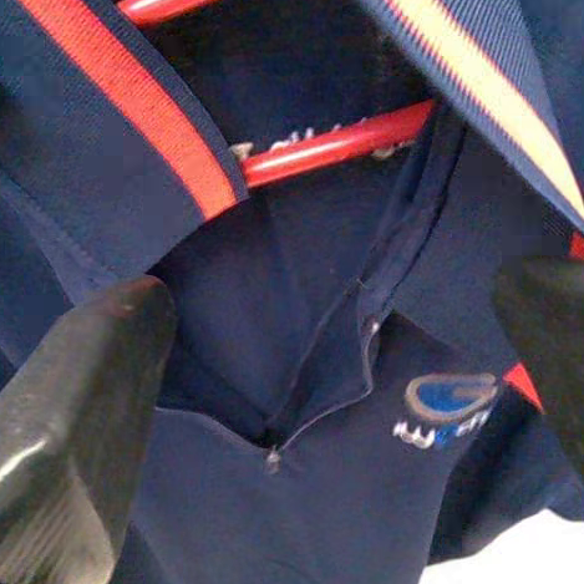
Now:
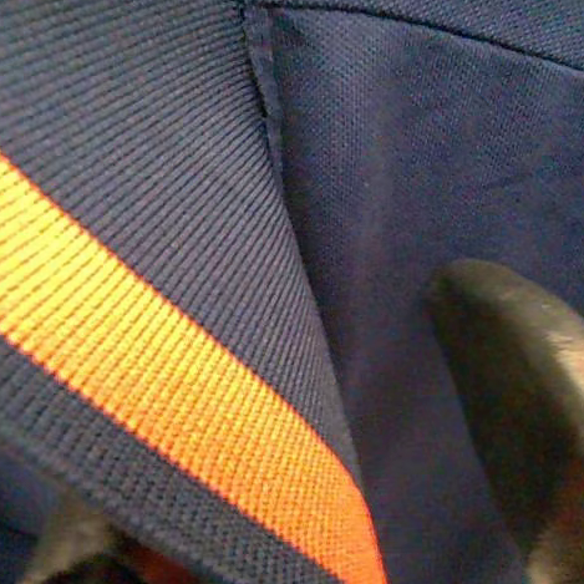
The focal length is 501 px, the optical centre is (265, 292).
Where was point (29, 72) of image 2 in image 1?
out of view
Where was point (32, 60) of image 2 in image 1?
out of view
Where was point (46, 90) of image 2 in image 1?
out of view
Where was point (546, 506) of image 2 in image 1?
on the gripper
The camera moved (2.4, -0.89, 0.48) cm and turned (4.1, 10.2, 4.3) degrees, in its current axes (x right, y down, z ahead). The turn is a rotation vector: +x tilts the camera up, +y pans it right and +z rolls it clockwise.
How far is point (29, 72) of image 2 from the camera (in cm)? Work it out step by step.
Same point in image 1: out of view, so can't triangulate
Depth: about 5.6 cm
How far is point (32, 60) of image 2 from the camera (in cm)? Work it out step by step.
Same point in image 1: out of view, so can't triangulate
Depth: about 5.6 cm
